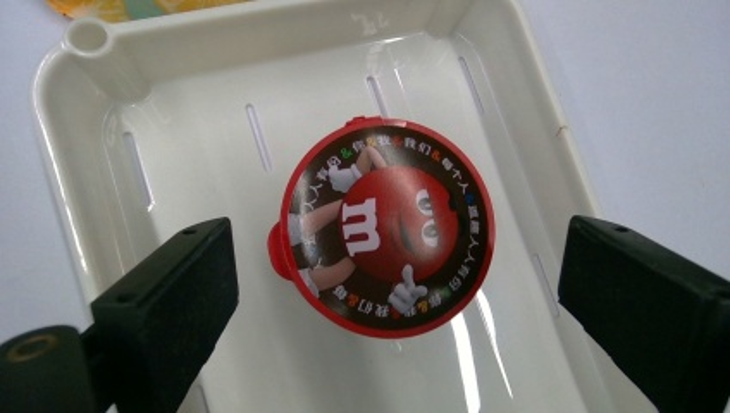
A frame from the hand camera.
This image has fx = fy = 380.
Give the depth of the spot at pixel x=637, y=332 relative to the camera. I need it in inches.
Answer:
~3 inches.
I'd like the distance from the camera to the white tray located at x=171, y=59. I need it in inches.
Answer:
~6 inches.
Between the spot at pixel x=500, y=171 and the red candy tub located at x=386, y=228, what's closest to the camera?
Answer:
The red candy tub located at x=386, y=228.
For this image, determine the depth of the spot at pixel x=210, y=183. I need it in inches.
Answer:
~7 inches.
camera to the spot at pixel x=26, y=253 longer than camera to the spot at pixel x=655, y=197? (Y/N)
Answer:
N.
